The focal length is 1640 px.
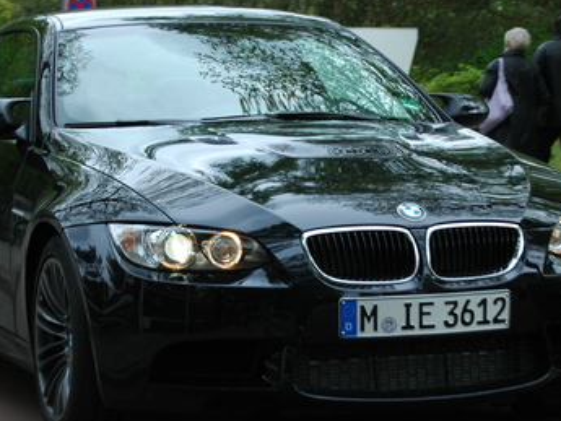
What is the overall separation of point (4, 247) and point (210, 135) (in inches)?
37.1

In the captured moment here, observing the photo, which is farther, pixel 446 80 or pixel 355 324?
pixel 446 80

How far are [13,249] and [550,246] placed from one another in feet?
6.61

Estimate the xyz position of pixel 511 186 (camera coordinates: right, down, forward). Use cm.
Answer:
(81, -9, 576)

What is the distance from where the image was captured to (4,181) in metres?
6.45

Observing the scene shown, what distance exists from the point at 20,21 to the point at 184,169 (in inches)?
80.4

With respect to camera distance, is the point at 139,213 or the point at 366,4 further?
the point at 366,4

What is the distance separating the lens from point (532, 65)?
14854mm

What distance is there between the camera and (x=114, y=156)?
19.2ft

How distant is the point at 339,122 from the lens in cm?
641

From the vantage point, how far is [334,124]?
20.9 ft

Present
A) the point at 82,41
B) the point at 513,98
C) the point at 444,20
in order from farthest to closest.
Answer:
the point at 444,20, the point at 513,98, the point at 82,41

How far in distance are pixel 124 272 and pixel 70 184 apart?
0.61m

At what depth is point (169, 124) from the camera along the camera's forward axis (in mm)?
6269

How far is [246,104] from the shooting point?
6450 mm

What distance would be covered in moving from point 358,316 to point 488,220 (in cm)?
59

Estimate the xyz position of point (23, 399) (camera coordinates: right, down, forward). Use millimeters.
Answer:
(-1075, 789, 6842)

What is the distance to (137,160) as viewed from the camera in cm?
577

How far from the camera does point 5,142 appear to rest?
6677 millimetres

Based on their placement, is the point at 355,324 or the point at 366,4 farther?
the point at 366,4

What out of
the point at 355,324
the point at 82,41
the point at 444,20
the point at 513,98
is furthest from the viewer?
the point at 444,20

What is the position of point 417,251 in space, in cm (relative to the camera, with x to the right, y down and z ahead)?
(44, 13, 532)

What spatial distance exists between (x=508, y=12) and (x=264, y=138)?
27.6m
